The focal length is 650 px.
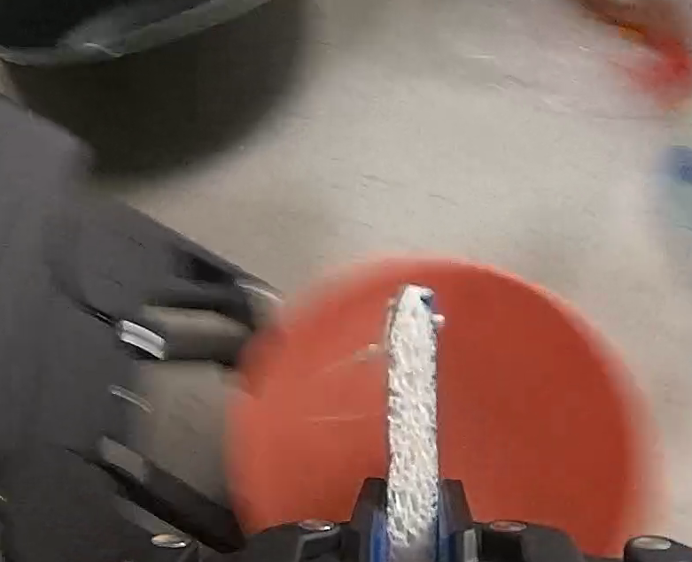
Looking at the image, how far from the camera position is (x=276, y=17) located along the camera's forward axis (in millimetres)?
339

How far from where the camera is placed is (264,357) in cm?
22.0

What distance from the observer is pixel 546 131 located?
384mm

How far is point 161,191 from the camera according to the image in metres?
0.36

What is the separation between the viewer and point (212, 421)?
0.963 feet

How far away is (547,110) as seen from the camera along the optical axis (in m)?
0.39

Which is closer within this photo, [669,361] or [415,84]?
[669,361]

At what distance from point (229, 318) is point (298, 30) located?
0.679 feet

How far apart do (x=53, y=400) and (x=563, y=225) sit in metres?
0.27

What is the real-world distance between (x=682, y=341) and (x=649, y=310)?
2.4 centimetres

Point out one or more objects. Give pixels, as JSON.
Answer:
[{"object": "black pot", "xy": [153, 23]}, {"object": "pale sponge", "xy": [412, 404]}]

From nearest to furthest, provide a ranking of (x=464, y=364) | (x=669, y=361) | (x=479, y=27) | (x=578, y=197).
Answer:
(x=464, y=364) → (x=669, y=361) → (x=578, y=197) → (x=479, y=27)

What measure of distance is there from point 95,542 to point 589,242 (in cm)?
28.5

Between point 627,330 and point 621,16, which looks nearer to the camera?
point 627,330

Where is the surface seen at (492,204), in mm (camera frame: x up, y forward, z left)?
(42, 354, -79)

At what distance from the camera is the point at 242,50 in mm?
330

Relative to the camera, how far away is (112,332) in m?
0.19

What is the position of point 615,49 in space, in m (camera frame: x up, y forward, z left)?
(0.168, 0.420, -0.185)
